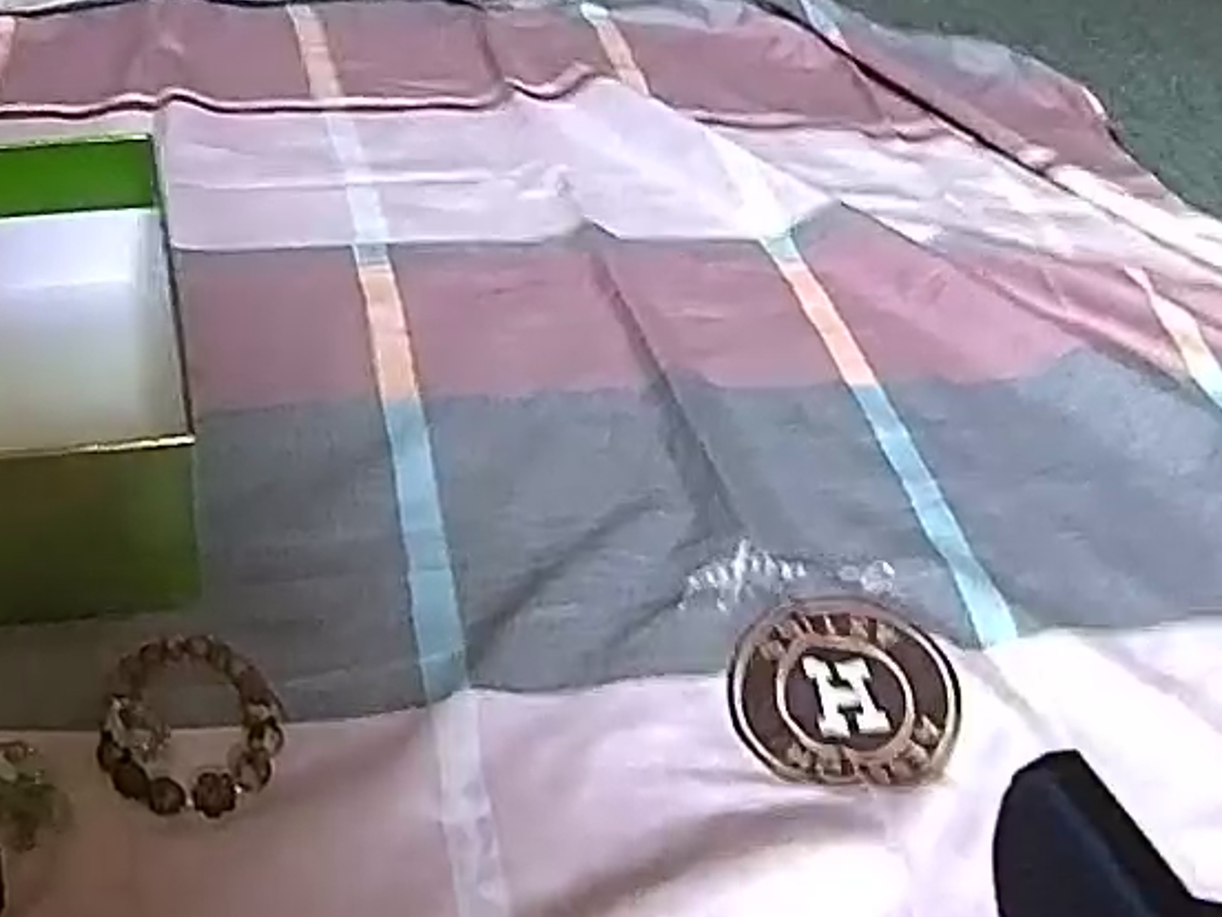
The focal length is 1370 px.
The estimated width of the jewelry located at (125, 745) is 2.3 inches.
